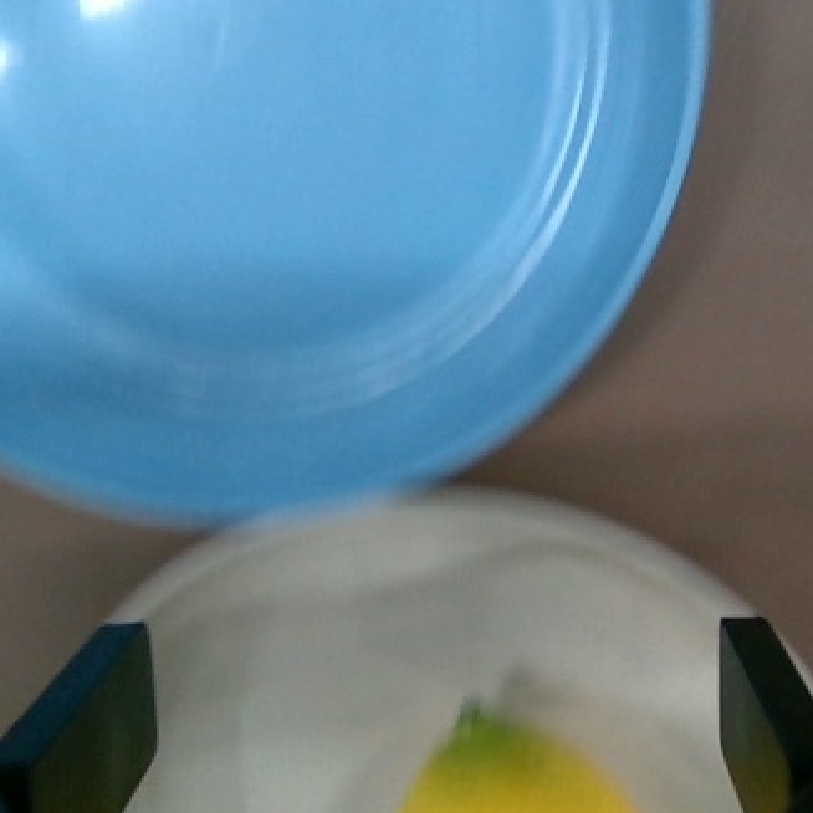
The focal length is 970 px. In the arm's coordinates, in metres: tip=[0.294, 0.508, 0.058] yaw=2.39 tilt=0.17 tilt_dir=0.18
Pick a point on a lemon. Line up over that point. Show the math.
Lemon: at (510, 811)
Spot straight below the gripper: (479, 476)
Offset right in the picture ≈ 0.008 m
Offset up in the picture ≈ -0.067 m
Picture right, in the arm's axes = (cos(yaw), sin(yaw)) = (cos(2.39), sin(2.39)) = (-0.731, 0.683)
Picture up, in the arm's axes = (-sin(yaw), cos(yaw)) = (-0.683, -0.731)
Move = offset right · picture right + offset up · picture up = 0.008 · (-0.731, 0.683) + (-0.067) · (-0.683, -0.731) = (0.040, 0.054) m
New position = tip + move = (0.294, 0.508) + (0.040, 0.054) = (0.334, 0.562) m
Distance to move = √(0.040² + 0.054²) = 0.067 m
Lined up to begin with (within 0.02 m)? 0.067 ≥ 0.02, so no
